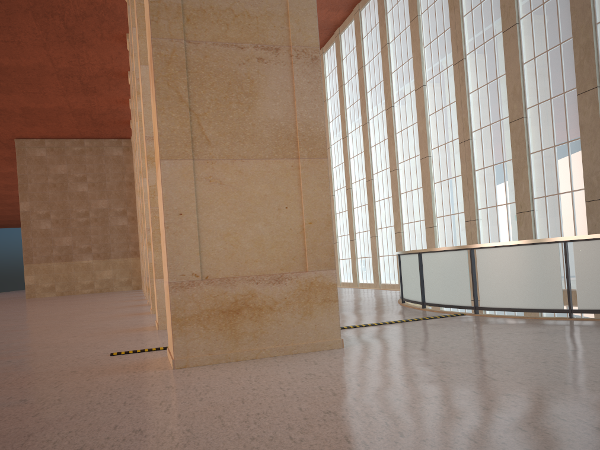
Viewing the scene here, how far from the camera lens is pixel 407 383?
21.4 ft

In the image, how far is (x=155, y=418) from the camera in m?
5.72

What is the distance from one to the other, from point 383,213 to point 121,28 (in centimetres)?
2032

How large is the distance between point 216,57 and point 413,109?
19.9 metres

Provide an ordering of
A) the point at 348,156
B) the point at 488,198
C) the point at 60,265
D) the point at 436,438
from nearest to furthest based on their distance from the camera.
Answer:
1. the point at 436,438
2. the point at 488,198
3. the point at 348,156
4. the point at 60,265

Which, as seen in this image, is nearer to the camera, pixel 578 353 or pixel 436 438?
pixel 436 438

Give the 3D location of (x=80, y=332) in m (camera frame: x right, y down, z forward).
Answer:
(-6.66, 3.28, 15.76)

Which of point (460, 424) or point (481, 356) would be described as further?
point (481, 356)

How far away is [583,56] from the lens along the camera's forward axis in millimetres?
17210

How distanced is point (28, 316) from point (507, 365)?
2483 centimetres

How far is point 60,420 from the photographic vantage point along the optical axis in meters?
5.93

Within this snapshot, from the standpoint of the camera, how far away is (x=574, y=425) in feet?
14.9

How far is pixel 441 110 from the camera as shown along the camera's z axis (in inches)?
991

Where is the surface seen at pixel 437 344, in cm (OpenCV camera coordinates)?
(245, 212, 923)

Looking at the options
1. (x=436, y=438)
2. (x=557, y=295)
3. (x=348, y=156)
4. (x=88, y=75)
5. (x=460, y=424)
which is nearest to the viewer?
(x=436, y=438)

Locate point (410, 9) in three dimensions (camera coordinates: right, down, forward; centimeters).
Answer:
(559, -1089, 2732)

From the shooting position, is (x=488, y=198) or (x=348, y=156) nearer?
(x=488, y=198)

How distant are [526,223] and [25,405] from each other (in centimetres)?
1796

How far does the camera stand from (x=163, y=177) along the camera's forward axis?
890 centimetres

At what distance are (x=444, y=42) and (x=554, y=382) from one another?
21.7 meters

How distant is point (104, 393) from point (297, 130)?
5.51 m

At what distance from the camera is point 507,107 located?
68.5 ft

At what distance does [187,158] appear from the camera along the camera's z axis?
356 inches
